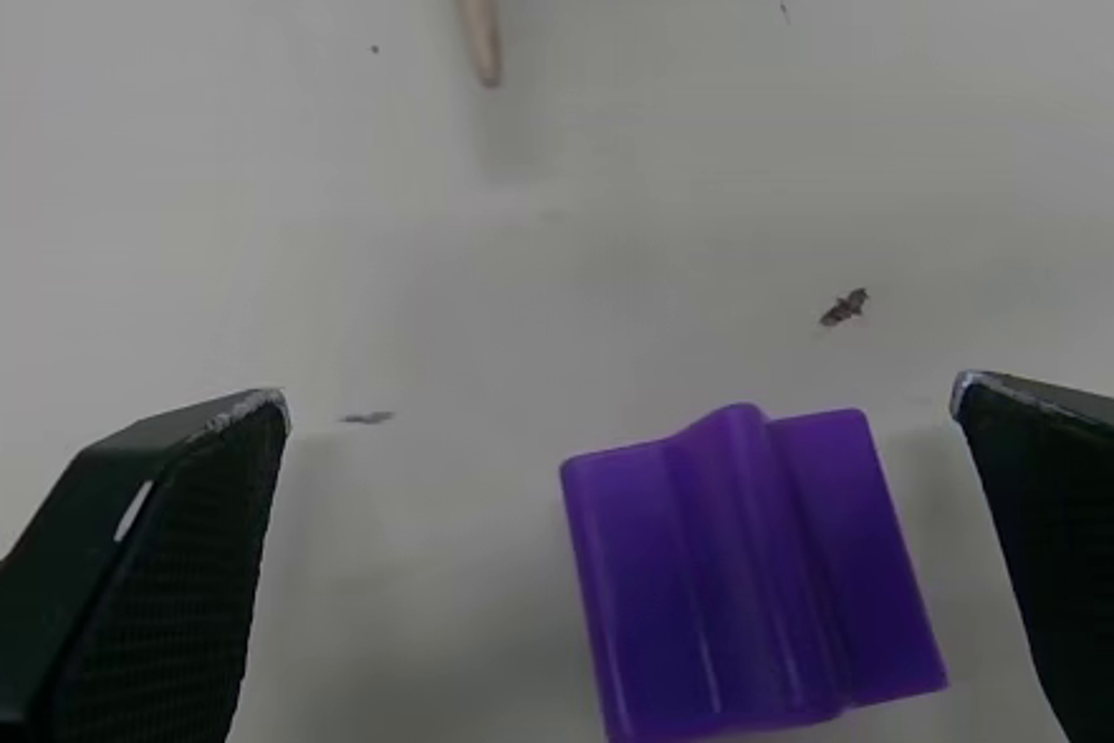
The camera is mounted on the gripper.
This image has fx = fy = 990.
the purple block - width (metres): 0.031
